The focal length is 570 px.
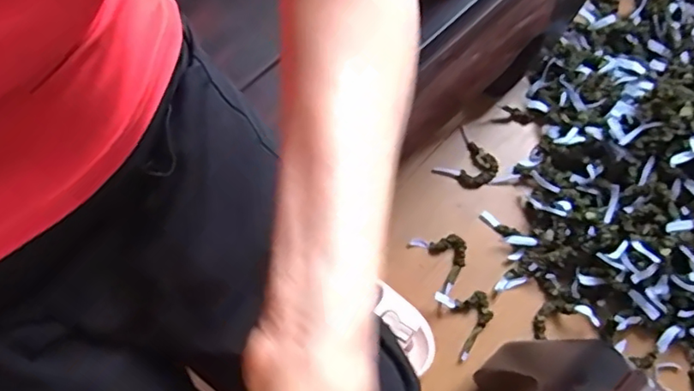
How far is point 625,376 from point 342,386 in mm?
353

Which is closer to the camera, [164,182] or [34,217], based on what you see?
[34,217]

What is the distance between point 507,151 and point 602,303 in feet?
0.93

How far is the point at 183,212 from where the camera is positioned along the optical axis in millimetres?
413

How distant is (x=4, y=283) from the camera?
36.7 cm

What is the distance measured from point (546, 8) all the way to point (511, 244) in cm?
37.0

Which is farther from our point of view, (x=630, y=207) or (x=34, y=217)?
(x=630, y=207)

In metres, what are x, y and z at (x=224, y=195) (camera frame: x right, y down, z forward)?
(-0.091, 0.000, 0.420)

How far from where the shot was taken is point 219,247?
1.360ft

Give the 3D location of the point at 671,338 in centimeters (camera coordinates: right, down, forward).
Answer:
(48.9, 21.5, 85.8)

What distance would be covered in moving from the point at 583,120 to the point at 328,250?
793 mm

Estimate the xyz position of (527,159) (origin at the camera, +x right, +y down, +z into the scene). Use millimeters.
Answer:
(304, -61, 960)

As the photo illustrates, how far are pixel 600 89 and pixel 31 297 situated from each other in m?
0.89

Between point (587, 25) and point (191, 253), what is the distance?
85.4 centimetres

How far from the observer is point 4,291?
36.6cm

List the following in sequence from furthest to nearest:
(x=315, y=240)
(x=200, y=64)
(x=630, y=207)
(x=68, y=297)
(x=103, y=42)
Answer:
(x=630, y=207)
(x=200, y=64)
(x=68, y=297)
(x=103, y=42)
(x=315, y=240)

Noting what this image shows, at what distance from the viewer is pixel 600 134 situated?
0.89 metres

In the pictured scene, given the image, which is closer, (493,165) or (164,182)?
(164,182)

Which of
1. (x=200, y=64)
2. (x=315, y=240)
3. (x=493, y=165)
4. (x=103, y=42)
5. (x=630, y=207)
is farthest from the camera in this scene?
(x=493, y=165)

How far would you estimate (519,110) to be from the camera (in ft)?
3.21

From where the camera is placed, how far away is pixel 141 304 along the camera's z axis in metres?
0.40

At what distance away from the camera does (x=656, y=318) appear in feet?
2.70

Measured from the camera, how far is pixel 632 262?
2.709 feet
